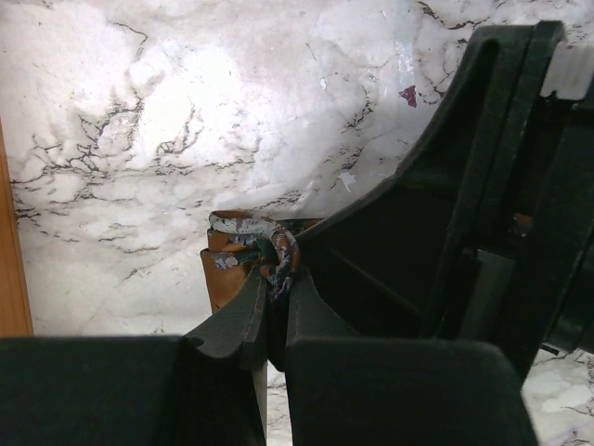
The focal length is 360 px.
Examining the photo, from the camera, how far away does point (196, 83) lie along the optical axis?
0.161 meters

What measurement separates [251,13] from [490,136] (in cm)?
11.9

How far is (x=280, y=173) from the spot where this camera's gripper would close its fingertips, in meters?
0.049

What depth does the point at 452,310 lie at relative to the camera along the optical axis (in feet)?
0.320

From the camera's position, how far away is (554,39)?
2.78 inches

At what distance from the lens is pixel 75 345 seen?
33mm

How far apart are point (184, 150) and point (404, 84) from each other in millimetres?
104

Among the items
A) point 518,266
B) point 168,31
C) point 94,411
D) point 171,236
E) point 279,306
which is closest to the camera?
point 94,411

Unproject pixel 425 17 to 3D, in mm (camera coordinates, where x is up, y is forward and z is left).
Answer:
(90, 154, -54)

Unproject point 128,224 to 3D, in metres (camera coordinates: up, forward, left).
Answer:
(0.002, 0.178, 0.084)

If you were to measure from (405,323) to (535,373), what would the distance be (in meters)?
0.134

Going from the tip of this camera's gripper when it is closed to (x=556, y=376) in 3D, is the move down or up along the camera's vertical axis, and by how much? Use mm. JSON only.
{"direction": "down", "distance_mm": 64}

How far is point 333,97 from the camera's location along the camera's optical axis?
162 mm

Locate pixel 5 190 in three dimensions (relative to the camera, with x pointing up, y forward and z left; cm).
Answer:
(1.8, 16.9, 13.9)

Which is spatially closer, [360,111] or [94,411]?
[94,411]

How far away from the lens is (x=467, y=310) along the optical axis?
0.095 m

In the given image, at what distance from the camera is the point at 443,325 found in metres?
0.100

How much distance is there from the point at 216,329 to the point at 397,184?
63 mm

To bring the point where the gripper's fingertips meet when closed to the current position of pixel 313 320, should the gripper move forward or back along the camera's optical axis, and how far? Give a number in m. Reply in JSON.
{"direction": "back", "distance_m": 0.061}

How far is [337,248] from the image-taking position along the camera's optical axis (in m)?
0.132

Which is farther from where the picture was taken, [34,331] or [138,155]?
[34,331]

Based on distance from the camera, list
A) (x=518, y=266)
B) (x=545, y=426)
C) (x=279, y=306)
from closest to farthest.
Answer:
(x=518, y=266), (x=279, y=306), (x=545, y=426)

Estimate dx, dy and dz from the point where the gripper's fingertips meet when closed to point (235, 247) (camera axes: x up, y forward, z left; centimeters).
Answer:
(1.0, 0.5, 2.1)

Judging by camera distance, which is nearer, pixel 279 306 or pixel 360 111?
pixel 279 306

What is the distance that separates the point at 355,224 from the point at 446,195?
0.111ft

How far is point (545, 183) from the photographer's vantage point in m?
0.074

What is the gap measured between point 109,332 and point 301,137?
5.67 inches
